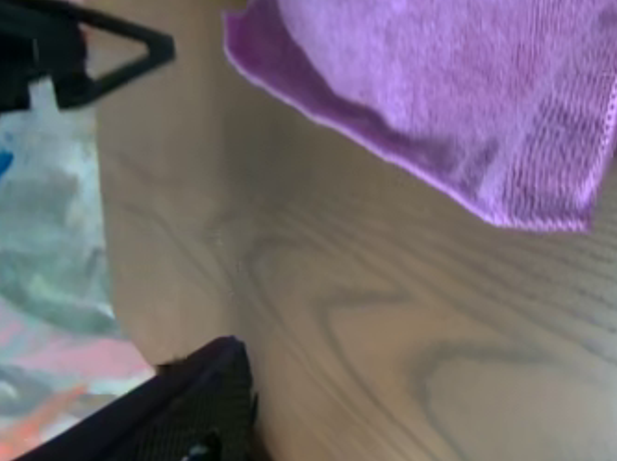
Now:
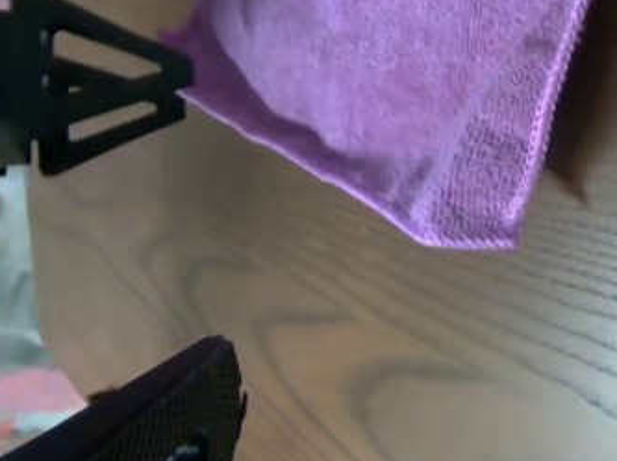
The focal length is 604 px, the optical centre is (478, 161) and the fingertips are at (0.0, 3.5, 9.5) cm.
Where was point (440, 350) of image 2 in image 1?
[502, 333]
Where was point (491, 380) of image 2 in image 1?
[555, 364]
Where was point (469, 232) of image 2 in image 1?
[540, 212]
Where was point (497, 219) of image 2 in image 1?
[569, 200]
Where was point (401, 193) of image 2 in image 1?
[467, 174]
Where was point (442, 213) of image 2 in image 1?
[513, 193]
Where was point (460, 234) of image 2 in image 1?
[530, 214]
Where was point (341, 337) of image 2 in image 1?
[402, 318]
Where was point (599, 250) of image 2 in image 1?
out of view
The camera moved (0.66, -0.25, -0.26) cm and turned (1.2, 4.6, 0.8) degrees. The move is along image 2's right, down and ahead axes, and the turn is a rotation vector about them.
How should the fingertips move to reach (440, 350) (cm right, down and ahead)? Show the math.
Same point in image 1: (502, 333)
Lens distortion: small
Corrected for the turn = (502, 333) rotated by (-1.2, -4.6, -0.8) degrees = (456, 347)
Disparity in x = 456 - 440 = 16 px
Pixels from centre = 456 - 478 = -22 px
Depth = (focal length * move right - pixels from centre * move ahead) / disparity = (604 * 0.66 - (-22) * (-0.26)) / 16 = (398.64 - 5.72) / 16 = 392.92 / 16 = 24.6 cm
Right of the camera = (x - centre x) * depth / focal length = (440 - 478) * 24.6 / 604 = -1.5 cm
Down from the camera = (y - centre y) * depth / focal length = (350 - 161) * 24.6 / 604 = 7.7 cm
From the fingertips = (right, down, depth) - fingertips = (-1.5, 7.7, 24.6) - (0.0, 3.5, 9.5) = (-1.5, 4.2, 15.1) cm
Would the fingertips close on that exact spot? no
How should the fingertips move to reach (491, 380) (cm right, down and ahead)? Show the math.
Same point in image 1: (555, 364)
Lens distortion: small
Corrected for the turn = (555, 364) rotated by (-1.2, -4.6, -0.8) degrees = (509, 376)
Disparity in x = 509 - 491 = 18 px
Pixels from centre = 509 - 478 = 31 px
Depth = (focal length * move right - pixels from centre * move ahead) / disparity = (604 * 0.66 - 31 * (-0.26)) / 18 = (398.64 - (-8.06)) / 18 = 406.7 / 18 = 22.6 cm
Right of the camera = (x - centre x) * depth / focal length = (491 - 478) * 22.6 / 604 = 0.5 cm
Down from the camera = (y - centre y) * depth / focal length = (380 - 161) * 22.6 / 604 = 8.2 cm
From the fingertips = (right, down, depth) - fingertips = (0.5, 8.2, 22.6) - (0.0, 3.5, 9.5) = (0.5, 4.7, 13.1) cm
Would the fingertips close on that exact spot? no
